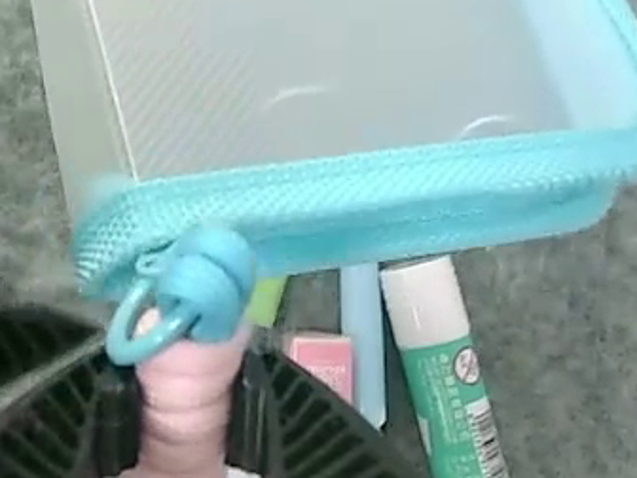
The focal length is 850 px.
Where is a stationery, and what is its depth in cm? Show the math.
Position in the image: (454, 384)
Endpoints: (419, 422), (489, 403)
Apparent size = sqrt((489 - 419)**2 + (422 - 403)**2) = 73 px
Actual size ~ 1.9 cm
Distance from the camera = focal length * actual size / apparent size = 850 * 1.9 / 73 = 22.1 cm
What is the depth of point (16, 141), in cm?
22.9
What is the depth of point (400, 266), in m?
0.232
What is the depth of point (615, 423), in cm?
24.8
